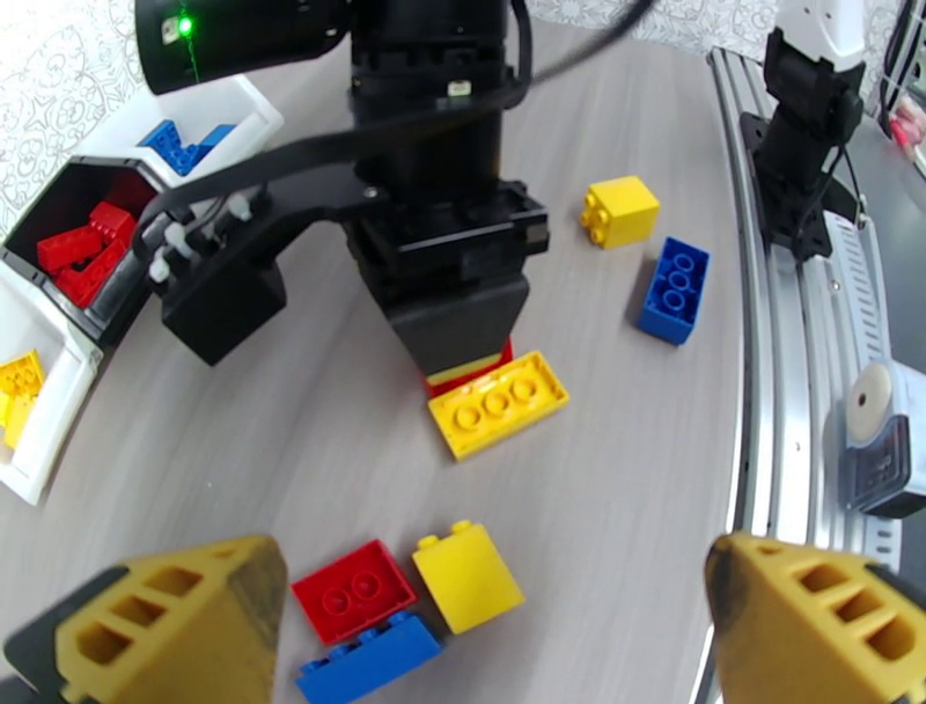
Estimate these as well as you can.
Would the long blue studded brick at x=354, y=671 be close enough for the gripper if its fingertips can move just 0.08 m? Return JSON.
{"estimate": false}
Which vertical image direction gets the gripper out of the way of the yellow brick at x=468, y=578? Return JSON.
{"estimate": "up"}
